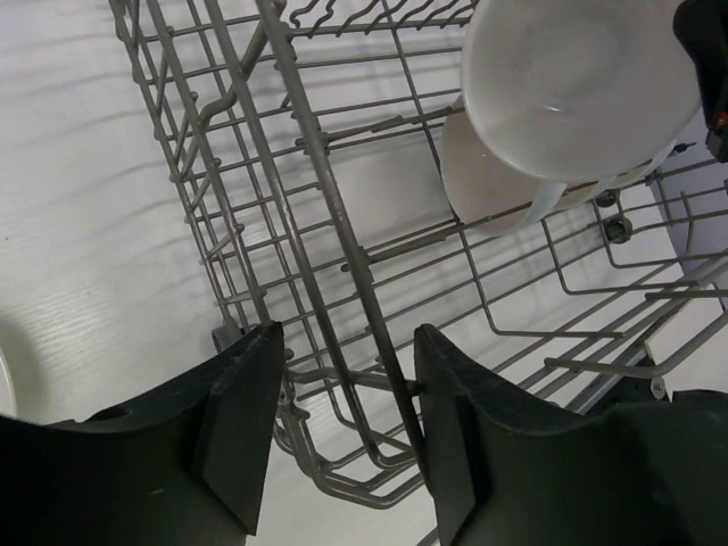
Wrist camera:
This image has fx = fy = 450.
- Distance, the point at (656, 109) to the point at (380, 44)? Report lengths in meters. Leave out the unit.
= 0.273
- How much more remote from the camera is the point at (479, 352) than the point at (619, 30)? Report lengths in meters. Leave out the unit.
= 0.209
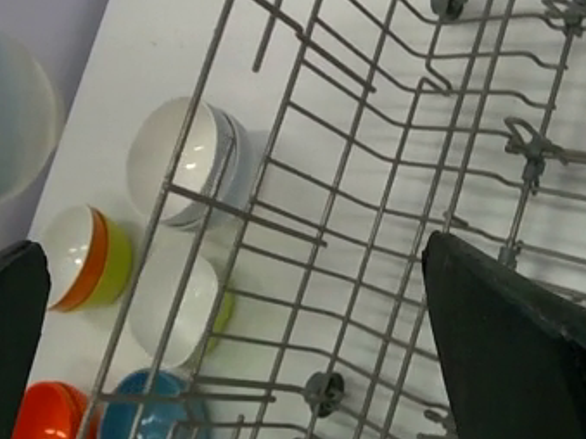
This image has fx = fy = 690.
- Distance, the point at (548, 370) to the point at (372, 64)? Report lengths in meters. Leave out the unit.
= 0.434
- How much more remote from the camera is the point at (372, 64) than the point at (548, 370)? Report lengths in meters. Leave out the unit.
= 0.412
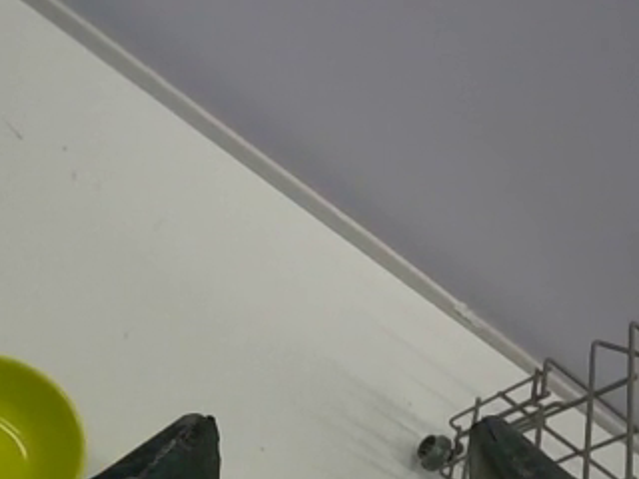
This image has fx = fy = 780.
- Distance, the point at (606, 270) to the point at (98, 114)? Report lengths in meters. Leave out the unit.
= 0.508
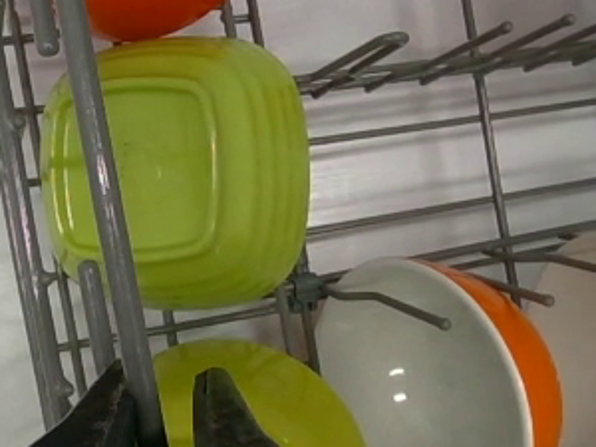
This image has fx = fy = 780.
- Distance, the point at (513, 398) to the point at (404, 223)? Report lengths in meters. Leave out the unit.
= 0.143
